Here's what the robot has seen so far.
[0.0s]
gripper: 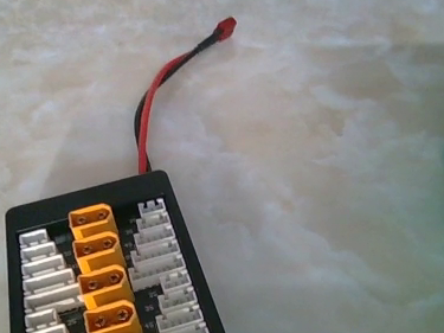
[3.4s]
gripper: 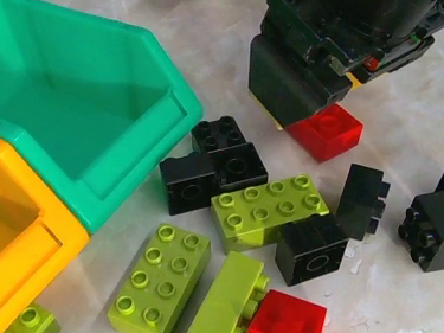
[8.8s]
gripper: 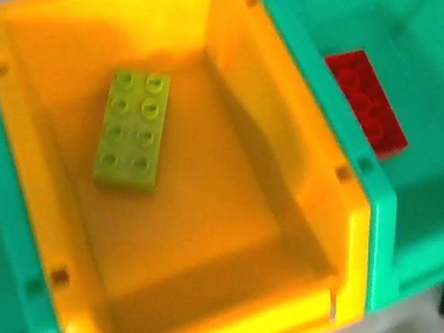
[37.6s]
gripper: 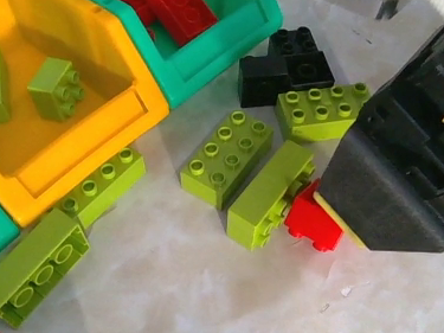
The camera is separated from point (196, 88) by 31.9 cm.
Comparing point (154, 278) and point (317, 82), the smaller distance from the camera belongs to point (154, 278).
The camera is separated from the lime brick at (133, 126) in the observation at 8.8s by 24.3 cm.
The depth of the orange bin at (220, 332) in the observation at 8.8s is 19.1 cm.
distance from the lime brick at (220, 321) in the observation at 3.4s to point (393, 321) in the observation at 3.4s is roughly 9.8 cm
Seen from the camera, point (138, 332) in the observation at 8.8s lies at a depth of 22.5 cm.
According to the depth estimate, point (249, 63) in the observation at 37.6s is 33.2 cm from the camera.
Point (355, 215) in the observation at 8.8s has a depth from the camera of 18.3 cm.
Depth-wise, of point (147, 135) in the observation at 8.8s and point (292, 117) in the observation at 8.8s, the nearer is point (292, 117) in the observation at 8.8s.
